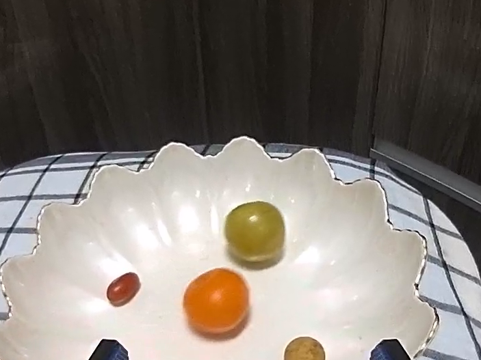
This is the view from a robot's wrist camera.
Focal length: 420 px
Measuring x from the photo's centre, increasing to the left, is the small red fruit at <124, 287>'s horizontal error negative or positive?
positive
Suppose you trimmed away the right half of the picture. Would most of the small red fruit at <124, 287> remain?
yes
Suppose the small tan fruit at <305, 359> and the orange fruit at <216, 301> swapped positions. From the camera's view, which side of the small tan fruit at <305, 359> would the orange fruit at <216, 301> sit on, left or right?
right
